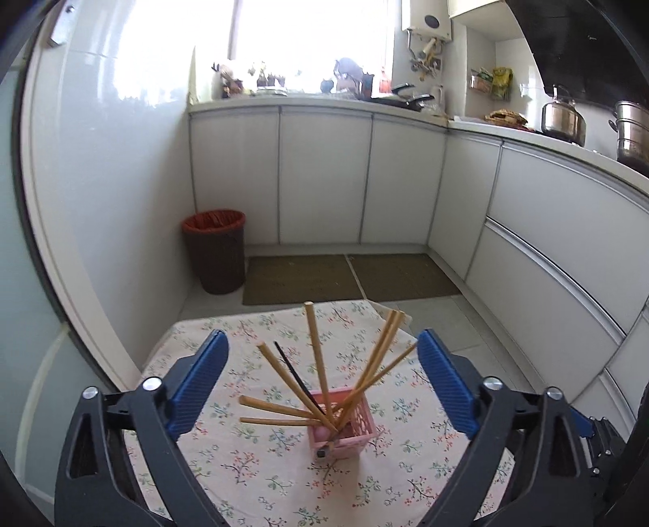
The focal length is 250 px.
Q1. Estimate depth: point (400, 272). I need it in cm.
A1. 121.4 cm

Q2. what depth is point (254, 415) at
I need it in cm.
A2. 33.0 cm

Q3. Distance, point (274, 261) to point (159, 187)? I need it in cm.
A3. 67.6 cm

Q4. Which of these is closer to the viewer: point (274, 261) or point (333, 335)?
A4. Point (333, 335)

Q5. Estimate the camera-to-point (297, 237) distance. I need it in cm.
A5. 120.8 cm

